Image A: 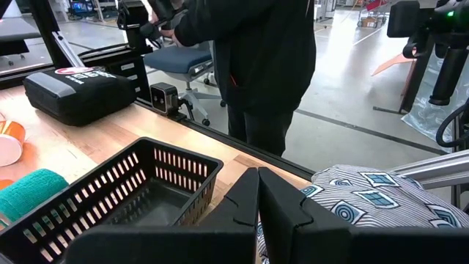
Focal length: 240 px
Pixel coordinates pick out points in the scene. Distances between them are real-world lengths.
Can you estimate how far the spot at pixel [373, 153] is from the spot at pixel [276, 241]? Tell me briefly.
About 1.74 metres.
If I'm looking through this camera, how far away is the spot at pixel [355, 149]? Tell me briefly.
I'd say 1.60 metres.
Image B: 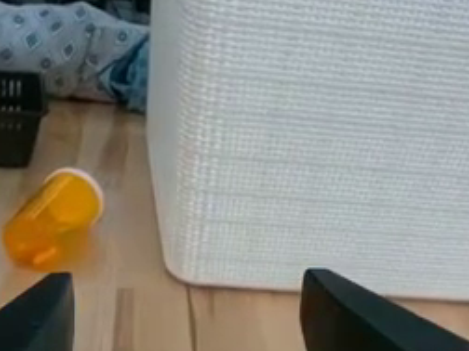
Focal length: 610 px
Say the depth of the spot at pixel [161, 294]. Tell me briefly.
It's about 0.38 metres away.
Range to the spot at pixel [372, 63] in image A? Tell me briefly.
About 3.03 metres.
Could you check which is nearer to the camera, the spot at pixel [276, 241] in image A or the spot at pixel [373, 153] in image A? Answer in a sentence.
Pretty sure it's the spot at pixel [276, 241] in image A.
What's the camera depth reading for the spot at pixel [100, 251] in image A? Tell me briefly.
About 0.03 metres from the camera.
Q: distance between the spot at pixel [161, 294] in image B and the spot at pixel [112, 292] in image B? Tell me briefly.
Straight line: 0.03 metres.
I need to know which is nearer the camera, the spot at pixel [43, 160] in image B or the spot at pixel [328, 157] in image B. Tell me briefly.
That's the spot at pixel [328, 157] in image B.
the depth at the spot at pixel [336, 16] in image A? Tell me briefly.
The depth is 4.62 metres.
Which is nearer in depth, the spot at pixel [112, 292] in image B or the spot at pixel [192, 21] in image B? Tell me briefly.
Looks like the spot at pixel [192, 21] in image B.
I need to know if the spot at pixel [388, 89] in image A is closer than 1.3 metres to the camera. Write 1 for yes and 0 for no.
0
